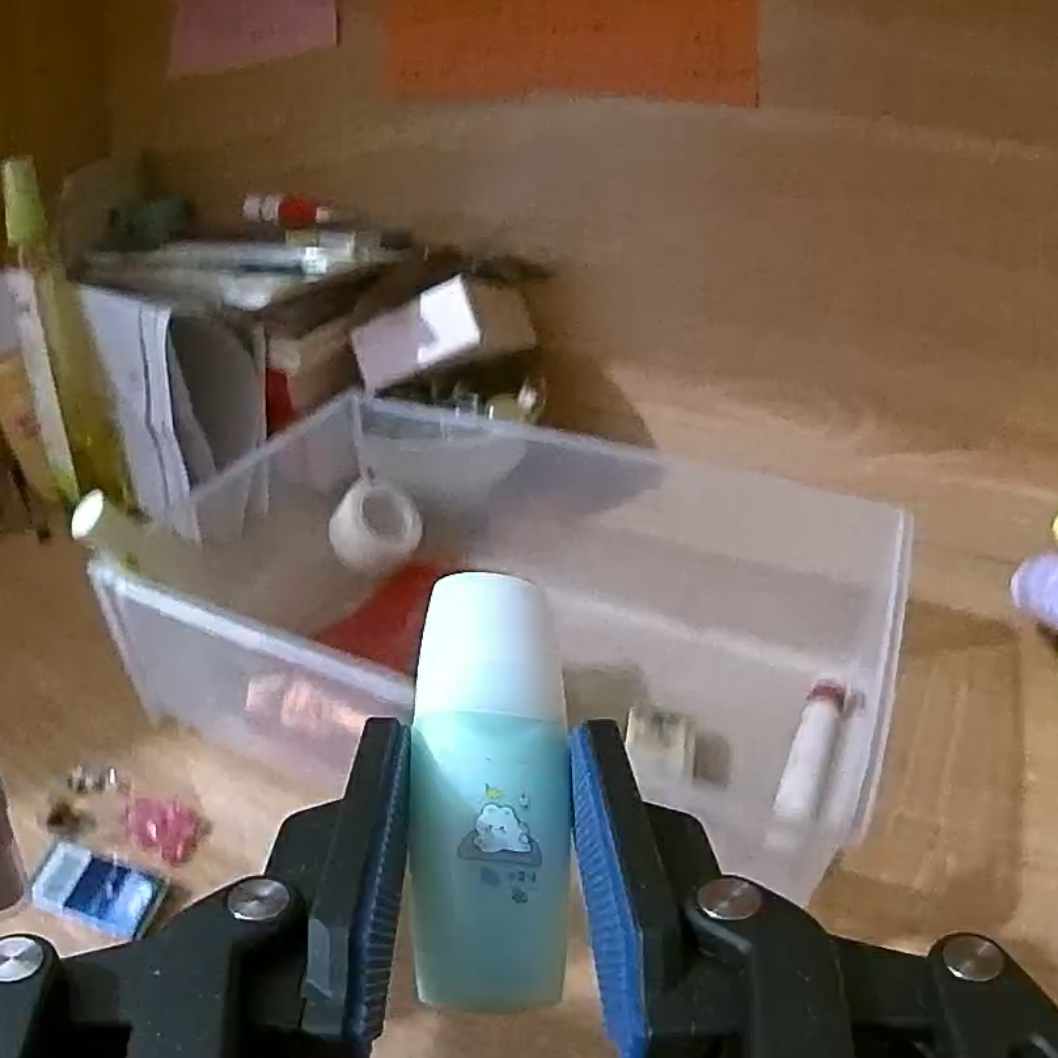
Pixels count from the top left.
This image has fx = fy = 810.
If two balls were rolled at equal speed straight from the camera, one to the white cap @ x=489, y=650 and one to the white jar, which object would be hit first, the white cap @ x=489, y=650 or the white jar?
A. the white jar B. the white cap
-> B
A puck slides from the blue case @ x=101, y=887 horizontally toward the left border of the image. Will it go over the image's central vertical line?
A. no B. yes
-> A
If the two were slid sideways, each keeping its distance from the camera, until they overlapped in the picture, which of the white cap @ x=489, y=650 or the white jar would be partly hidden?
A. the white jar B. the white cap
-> A
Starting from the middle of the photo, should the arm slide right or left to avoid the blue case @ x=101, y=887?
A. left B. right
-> B
